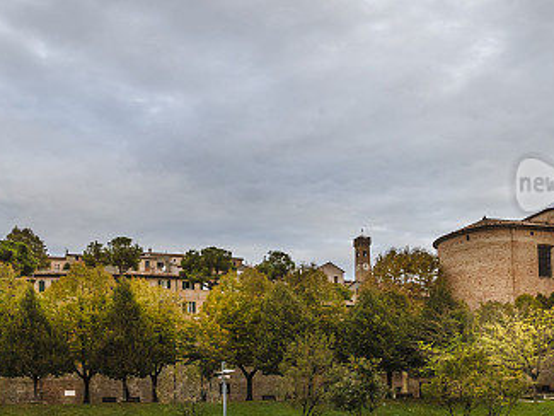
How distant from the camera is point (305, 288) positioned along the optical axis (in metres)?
58.2

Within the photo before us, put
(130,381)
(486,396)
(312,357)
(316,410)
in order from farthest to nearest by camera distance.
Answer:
(130,381) > (316,410) > (312,357) > (486,396)

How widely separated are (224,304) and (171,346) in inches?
185

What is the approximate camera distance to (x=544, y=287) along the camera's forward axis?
81855 millimetres

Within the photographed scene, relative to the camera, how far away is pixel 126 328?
5171 centimetres

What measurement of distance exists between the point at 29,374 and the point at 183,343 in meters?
9.99

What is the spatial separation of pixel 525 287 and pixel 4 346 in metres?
50.6

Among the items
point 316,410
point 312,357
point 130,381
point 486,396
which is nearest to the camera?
point 486,396

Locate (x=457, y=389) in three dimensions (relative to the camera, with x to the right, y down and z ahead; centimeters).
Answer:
(738, 748, 3554)

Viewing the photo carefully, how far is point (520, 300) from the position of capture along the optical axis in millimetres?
73733

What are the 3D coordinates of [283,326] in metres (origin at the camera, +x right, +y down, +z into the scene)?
(0.35, 7.35, 52.54)

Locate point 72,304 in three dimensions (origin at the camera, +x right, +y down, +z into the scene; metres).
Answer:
(-13.31, 6.26, 53.81)

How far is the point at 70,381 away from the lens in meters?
62.7

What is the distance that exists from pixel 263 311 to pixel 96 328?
416 inches

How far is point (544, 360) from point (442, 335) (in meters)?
6.28

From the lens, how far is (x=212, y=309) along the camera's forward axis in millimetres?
56629

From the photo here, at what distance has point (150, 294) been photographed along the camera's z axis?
182 ft

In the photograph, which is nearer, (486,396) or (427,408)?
(486,396)

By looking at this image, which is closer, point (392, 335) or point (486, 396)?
point (486, 396)

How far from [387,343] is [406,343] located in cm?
136

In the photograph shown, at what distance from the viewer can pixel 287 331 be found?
5241 centimetres

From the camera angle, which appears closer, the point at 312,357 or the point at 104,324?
the point at 312,357

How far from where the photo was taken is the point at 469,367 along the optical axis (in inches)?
1392
